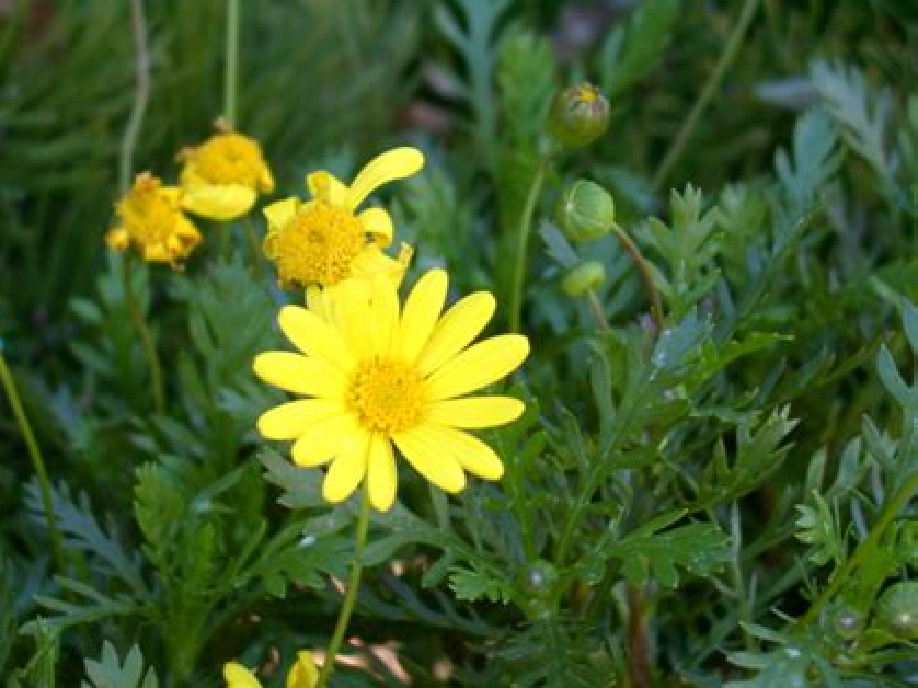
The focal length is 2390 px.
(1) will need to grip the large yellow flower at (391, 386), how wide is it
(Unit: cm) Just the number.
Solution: 4.4
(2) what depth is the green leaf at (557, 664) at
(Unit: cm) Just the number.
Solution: 40.9
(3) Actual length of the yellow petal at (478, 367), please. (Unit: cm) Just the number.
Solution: 1.9
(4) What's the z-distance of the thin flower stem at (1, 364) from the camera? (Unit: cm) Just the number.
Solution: 43.7
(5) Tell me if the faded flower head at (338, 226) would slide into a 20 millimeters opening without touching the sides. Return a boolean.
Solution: false
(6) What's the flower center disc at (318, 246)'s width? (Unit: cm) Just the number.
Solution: 1.6
